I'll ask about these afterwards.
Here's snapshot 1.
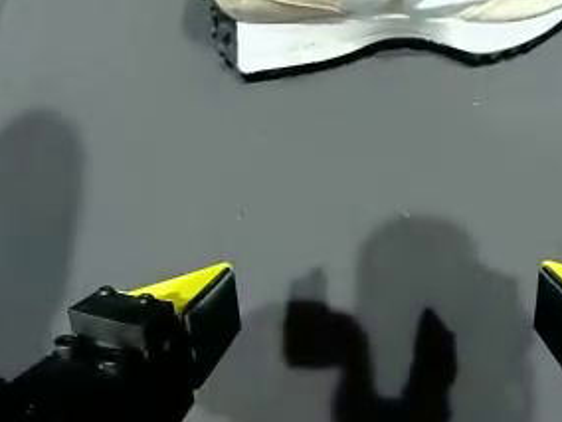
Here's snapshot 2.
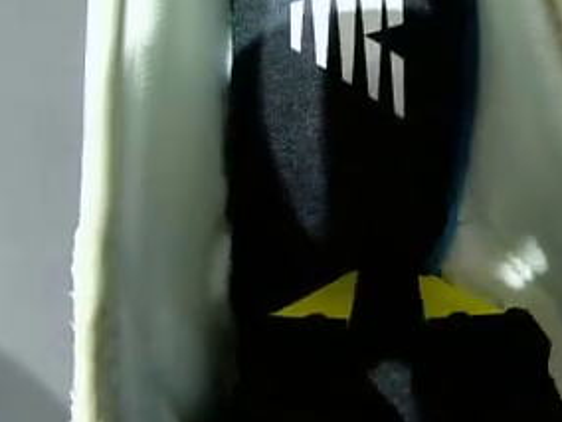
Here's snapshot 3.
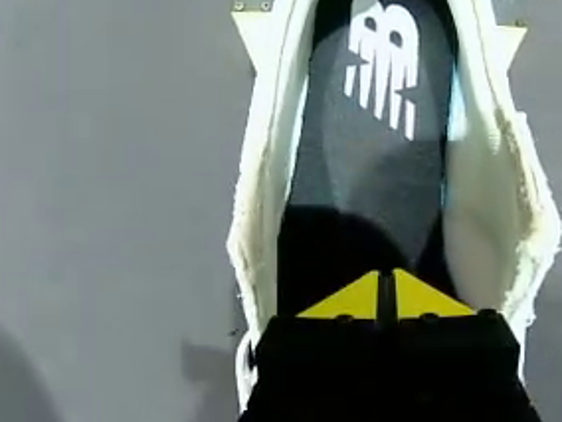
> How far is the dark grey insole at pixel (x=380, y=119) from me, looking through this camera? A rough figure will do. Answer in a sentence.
I'd estimate 15 centimetres.
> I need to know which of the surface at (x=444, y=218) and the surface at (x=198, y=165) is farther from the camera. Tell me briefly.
The surface at (x=198, y=165), by depth.
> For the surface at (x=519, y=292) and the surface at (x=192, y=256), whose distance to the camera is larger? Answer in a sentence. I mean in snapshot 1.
The surface at (x=192, y=256) is deeper.
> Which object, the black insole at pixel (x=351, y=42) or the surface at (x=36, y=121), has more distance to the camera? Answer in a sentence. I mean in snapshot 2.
The farther one is the surface at (x=36, y=121).
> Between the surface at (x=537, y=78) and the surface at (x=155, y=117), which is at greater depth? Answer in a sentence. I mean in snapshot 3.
The surface at (x=155, y=117) is the more distant one.
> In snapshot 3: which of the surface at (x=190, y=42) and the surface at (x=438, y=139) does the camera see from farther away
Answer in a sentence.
My answer is the surface at (x=190, y=42).
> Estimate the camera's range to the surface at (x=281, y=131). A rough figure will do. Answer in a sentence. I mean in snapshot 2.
I'd say 11 centimetres.
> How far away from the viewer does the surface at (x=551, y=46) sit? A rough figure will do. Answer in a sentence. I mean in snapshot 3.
I'd say 18 centimetres.
